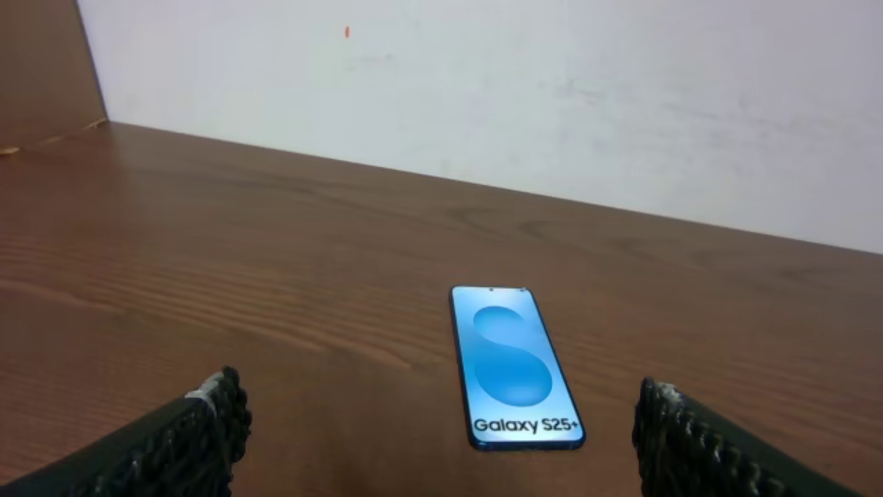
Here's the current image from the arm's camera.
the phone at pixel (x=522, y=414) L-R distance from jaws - 5.0 cm right
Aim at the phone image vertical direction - Down
